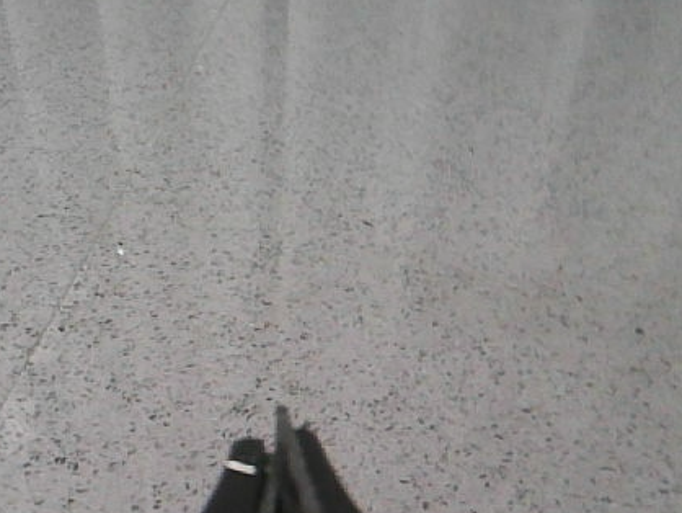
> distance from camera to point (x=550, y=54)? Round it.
Around 0.57 meters
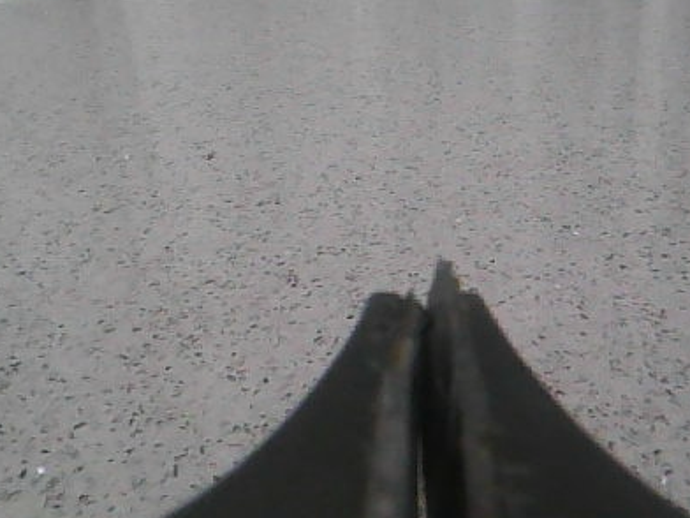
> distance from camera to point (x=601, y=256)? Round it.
Around 0.30 meters
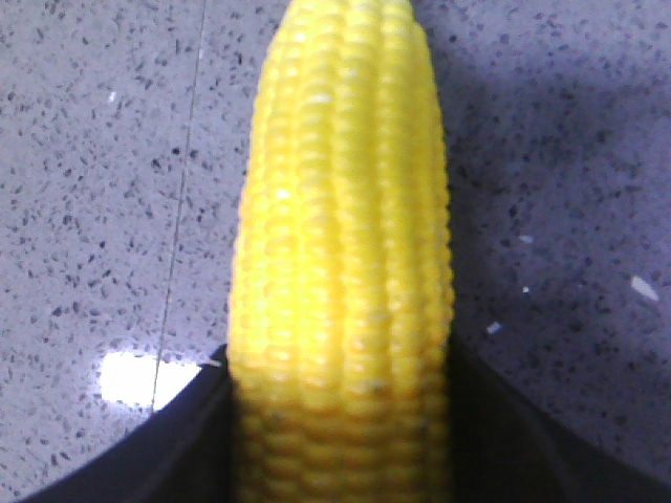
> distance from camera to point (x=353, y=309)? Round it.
Around 0.09 meters
